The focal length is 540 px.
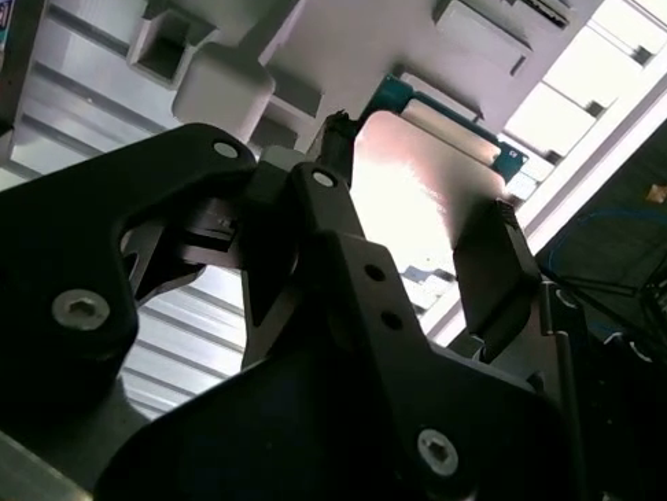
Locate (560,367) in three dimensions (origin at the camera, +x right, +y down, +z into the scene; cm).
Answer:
(3.9, 2.0, 9.2)

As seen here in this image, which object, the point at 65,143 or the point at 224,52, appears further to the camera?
the point at 65,143

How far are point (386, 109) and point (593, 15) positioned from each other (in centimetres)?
21.4

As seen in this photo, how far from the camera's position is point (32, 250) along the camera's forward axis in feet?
0.235

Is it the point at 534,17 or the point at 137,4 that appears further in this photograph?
the point at 137,4

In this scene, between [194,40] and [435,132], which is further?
[194,40]

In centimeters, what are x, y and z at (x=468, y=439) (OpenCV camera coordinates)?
(1.7, 2.4, 6.8)

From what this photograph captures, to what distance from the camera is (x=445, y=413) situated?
0.069m

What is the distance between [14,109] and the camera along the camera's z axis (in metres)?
0.339

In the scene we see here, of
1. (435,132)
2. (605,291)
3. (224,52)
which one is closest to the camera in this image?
(435,132)

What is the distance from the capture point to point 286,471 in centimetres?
6.3

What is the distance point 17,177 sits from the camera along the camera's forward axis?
0.387 metres

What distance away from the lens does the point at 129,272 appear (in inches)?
3.71

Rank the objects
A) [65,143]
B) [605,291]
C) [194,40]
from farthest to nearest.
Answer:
[605,291] → [65,143] → [194,40]

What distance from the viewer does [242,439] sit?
0.064m

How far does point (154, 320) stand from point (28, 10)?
24.7 centimetres

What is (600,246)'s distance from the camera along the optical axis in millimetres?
1333

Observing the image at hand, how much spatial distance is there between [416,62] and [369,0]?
0.044 m

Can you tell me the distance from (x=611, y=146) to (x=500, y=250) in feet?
0.827

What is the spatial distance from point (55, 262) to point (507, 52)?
282mm

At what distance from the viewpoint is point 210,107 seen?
0.192 m

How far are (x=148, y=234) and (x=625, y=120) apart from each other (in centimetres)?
32.8

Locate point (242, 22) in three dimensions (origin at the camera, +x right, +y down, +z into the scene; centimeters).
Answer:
(-5.2, -13.0, 30.7)
